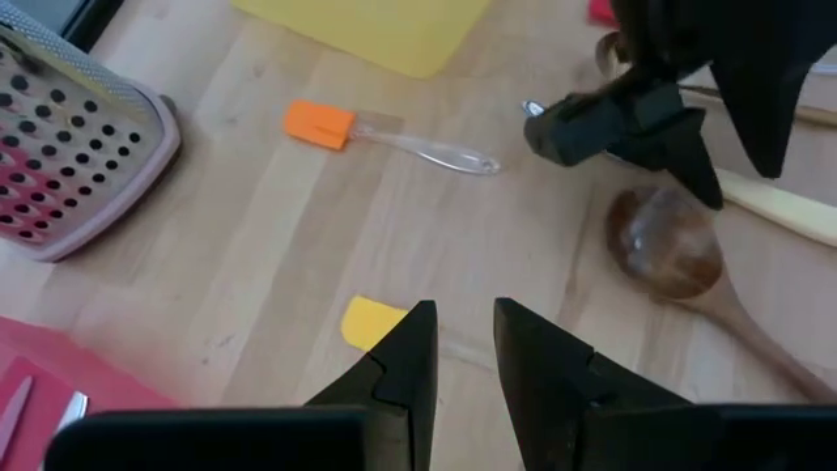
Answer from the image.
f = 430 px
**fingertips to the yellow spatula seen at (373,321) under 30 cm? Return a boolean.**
true

